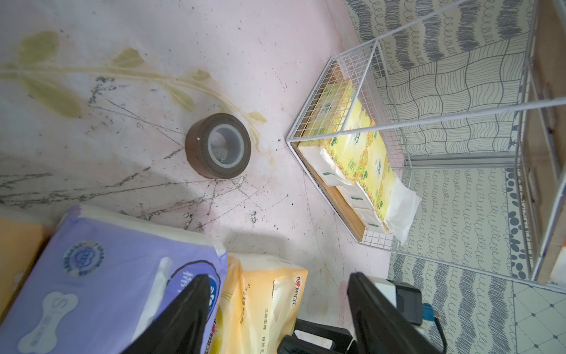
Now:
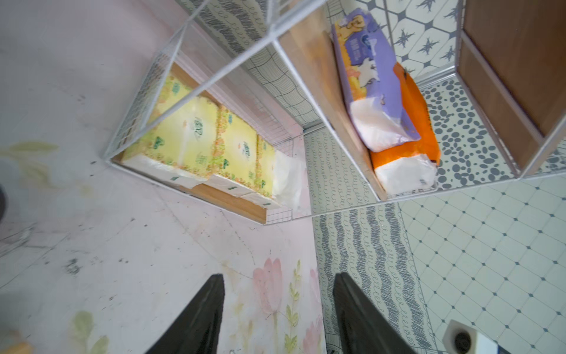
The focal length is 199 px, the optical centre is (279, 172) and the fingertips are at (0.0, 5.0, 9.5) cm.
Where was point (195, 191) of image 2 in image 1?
[327, 188]
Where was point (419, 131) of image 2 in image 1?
out of view
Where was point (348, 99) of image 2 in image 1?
out of view
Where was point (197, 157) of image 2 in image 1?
[349, 161]
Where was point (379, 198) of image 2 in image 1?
[536, 279]
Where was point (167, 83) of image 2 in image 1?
[349, 90]
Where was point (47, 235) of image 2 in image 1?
[249, 186]
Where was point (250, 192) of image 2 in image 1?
[369, 208]
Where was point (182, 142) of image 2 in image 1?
[345, 145]
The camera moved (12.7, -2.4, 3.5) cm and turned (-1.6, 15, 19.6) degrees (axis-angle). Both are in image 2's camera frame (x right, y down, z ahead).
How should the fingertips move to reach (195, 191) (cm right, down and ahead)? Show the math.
In image 1: (327, 188)
Lens distortion: small
With the camera's turn undone = (327, 188) rotated by (1.6, -15, -19.6) degrees = (277, 174)
Disparity in x = 277 − 195 = 82 px
Pixels from centre = 277 − 279 = -2 px
Depth = (focal length × move right − pixels from centre × move ahead) ÷ disparity = (199 × 12.7 − (-2) × 3.5) ÷ 82 = (2527.3 − (-7)) ÷ 82 = 2534.3 ÷ 82 = 30.9 cm
Right of the camera ≈ -13.2 cm
Down from the camera ≈ 2.7 cm
Offset = (right, down, depth) − fingertips = (-13.2, 2.7, 30.9) − (0.0, 5.0, 9.5) = (-13.2, -2.3, 21.4) cm
Between the fingers? no
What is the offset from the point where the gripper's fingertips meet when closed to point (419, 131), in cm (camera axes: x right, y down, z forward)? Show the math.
In image 1: out of view, so can't triangulate
Depth by eye ≈ 24.1 cm
Right of the camera ≈ 17.1 cm
Down from the camera ≈ -4.7 cm
Offset = (right, down, depth) − fingertips = (17.1, -4.7, 24.1) − (0.0, 5.0, 9.5) = (17.1, -9.7, 14.6) cm
Between the fingers? no
